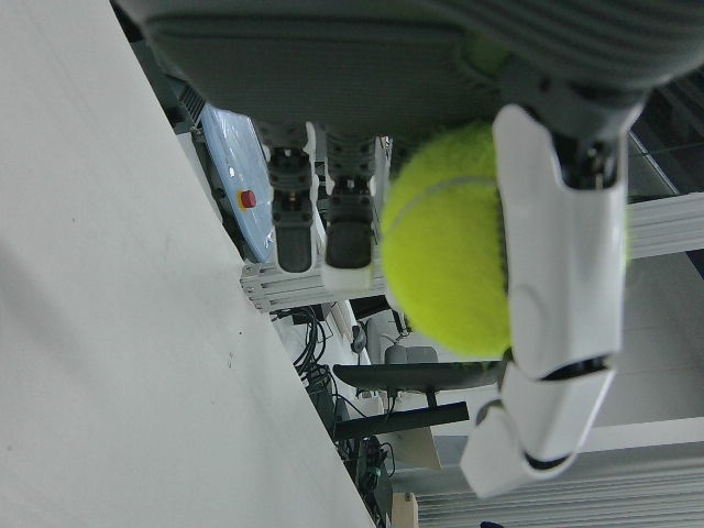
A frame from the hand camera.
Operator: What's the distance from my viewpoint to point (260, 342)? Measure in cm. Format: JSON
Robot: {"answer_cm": 70.3}
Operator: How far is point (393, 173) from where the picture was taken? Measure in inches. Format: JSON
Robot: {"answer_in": 4.6}
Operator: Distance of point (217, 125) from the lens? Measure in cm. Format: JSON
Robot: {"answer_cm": 78.9}
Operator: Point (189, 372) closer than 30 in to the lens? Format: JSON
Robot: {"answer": true}
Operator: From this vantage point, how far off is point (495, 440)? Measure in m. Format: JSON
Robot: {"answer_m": 0.110}
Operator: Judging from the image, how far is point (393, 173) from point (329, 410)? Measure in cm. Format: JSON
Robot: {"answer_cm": 109.3}
